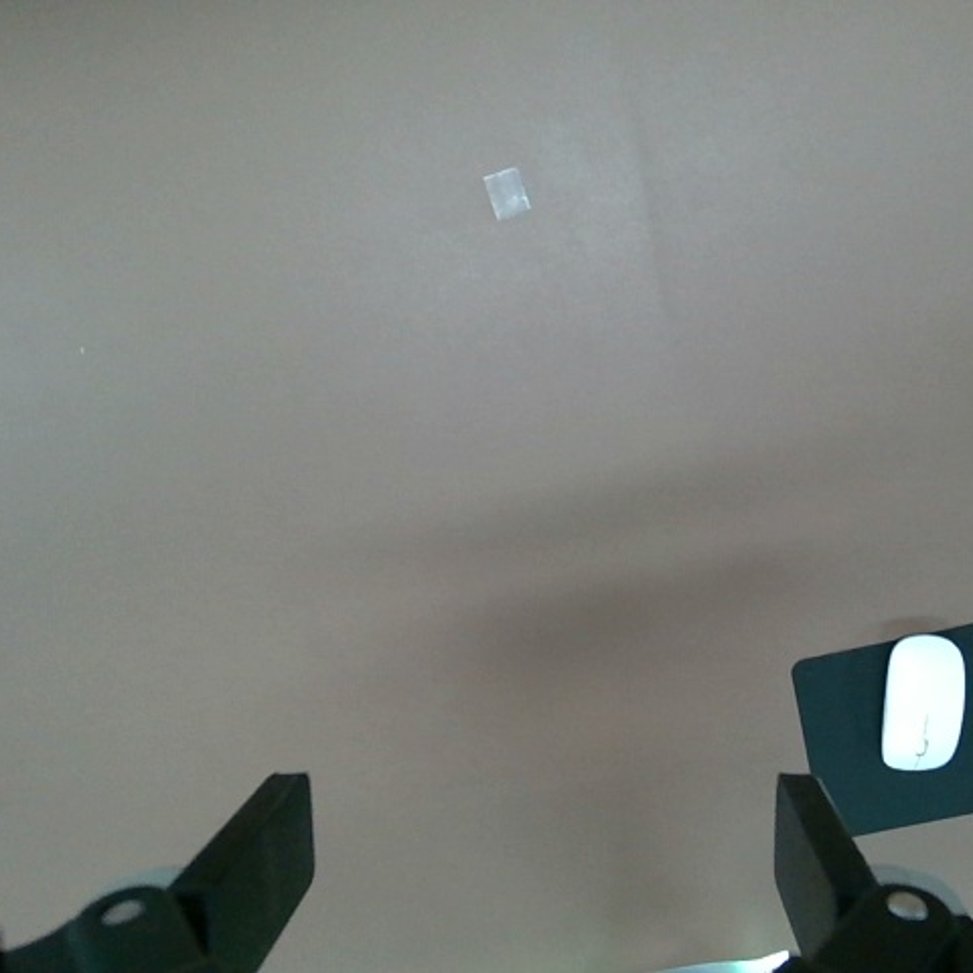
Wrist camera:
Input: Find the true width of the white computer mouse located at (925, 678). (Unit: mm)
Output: 59
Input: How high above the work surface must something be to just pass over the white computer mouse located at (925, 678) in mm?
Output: 20
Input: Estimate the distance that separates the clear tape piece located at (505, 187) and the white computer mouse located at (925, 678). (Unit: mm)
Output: 467
